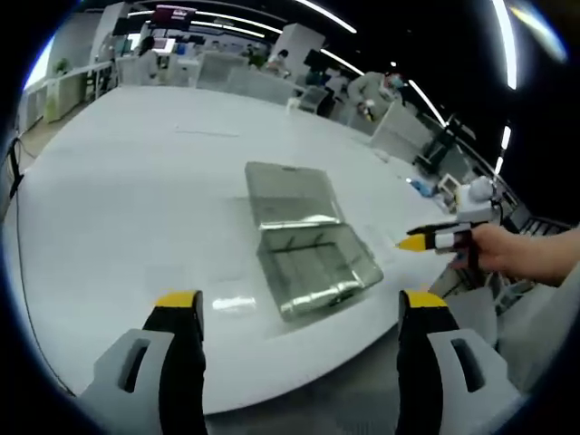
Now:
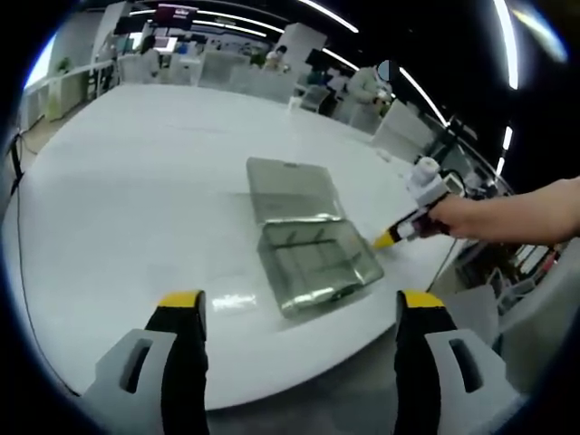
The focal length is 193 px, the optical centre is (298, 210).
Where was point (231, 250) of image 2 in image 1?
[230, 255]
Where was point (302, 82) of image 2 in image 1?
[300, 82]
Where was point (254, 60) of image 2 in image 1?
[252, 61]
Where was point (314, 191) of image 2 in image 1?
[313, 195]
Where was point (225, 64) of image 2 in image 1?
[223, 65]
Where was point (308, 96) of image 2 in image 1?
[306, 97]
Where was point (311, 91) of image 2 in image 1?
[309, 92]
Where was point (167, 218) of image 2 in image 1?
[166, 223]
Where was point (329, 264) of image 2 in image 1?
[328, 267]
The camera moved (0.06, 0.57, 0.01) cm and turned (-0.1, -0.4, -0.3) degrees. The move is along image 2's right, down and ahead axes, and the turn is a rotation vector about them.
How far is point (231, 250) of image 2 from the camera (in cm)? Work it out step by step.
Match in image 1: (230, 255)
Lens distortion: small
With the camera's turn undone = (230, 255) rotated by (0.1, 0.4, 0.3) degrees = (231, 254)
Parallax in y = 254 - 250 = 4 px, too small to triangulate
Depth ≈ 25.2 cm
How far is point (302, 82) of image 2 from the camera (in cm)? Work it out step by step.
Match in image 1: (300, 82)
Lens distortion: too large to triangulate
Depth ≈ 356.3 cm
